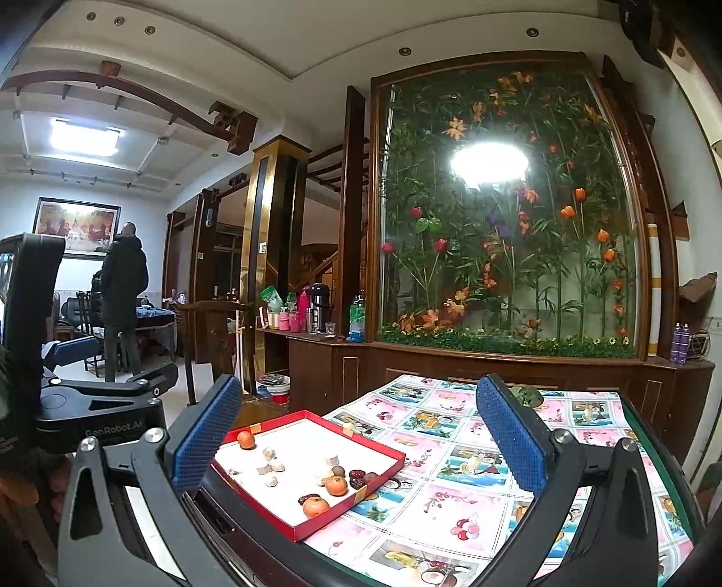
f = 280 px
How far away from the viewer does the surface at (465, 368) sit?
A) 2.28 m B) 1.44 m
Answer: B) 1.44 m
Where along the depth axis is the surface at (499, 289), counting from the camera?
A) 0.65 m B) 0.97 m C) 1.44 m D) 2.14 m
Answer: C) 1.44 m
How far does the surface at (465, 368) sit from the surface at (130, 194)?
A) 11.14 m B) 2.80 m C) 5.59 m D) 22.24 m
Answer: C) 5.59 m
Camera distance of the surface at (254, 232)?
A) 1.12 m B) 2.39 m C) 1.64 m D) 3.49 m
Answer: B) 2.39 m
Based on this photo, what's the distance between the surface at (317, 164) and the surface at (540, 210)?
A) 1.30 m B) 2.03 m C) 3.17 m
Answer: C) 3.17 m
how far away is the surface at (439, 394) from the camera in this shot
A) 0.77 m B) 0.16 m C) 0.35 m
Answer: A) 0.77 m
